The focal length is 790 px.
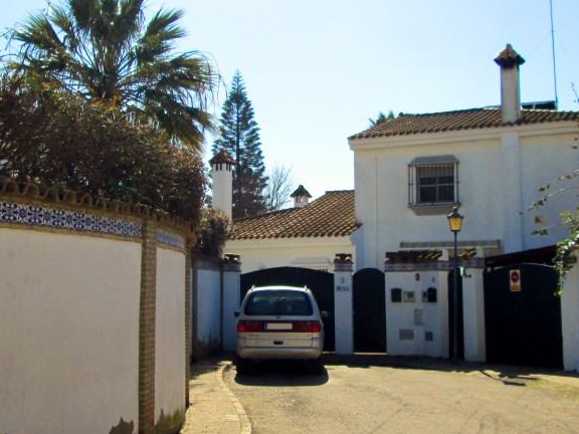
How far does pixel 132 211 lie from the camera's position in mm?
8035

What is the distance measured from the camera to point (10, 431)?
6.09m

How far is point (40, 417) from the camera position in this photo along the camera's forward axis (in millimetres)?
6408

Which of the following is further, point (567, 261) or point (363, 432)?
point (567, 261)

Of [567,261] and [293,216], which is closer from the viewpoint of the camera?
[567,261]

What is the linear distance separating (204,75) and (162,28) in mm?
1333

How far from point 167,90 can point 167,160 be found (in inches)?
127

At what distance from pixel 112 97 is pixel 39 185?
868cm

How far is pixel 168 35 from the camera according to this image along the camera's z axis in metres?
16.2

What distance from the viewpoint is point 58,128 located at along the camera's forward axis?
10.4m

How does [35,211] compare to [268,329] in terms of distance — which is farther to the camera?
[268,329]

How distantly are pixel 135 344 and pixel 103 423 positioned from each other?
0.94 m

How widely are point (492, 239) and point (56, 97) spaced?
17.7 metres

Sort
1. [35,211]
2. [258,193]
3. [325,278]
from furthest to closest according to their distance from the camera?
[258,193]
[325,278]
[35,211]

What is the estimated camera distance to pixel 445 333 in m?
19.6

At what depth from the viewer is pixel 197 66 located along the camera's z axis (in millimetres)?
16107

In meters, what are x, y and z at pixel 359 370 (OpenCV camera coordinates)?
(1.47, 3.25, 16.95)

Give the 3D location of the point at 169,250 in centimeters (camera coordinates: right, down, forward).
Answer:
(-143, 40, 934)

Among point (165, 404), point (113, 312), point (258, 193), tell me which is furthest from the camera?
point (258, 193)

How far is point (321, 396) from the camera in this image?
1303cm

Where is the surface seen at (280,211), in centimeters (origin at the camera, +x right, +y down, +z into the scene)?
(-36, -23, 3227)

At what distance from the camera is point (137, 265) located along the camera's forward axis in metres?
8.12

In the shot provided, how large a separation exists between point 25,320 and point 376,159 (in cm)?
2114
